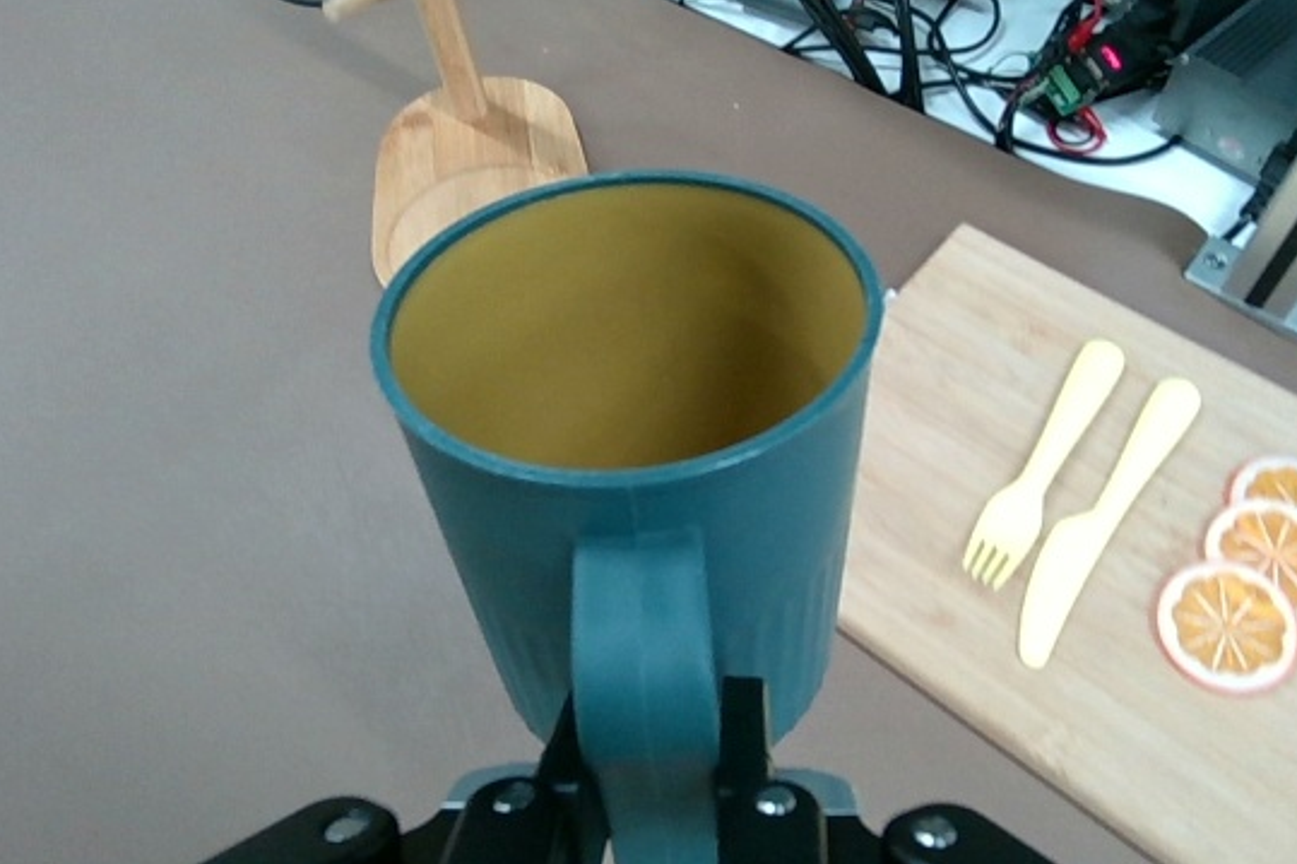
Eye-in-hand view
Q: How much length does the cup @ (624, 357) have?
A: 11.0 cm
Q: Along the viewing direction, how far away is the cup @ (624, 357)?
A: 19.2 cm
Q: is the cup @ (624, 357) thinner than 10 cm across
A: yes
